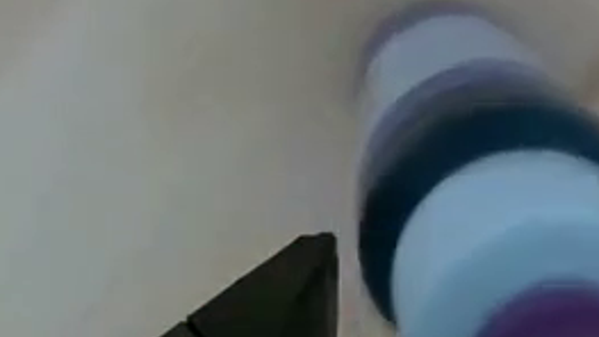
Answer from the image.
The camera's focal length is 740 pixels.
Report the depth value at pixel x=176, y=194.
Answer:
16.4 cm.
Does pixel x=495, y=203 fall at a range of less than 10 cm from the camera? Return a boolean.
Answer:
true
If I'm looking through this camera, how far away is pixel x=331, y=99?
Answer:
Maybe 15.3 cm.
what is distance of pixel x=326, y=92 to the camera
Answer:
Depth: 15.3 cm.
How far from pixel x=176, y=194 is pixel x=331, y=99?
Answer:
Best guess: 4.0 cm.
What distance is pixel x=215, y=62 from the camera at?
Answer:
It's 15.2 cm away.
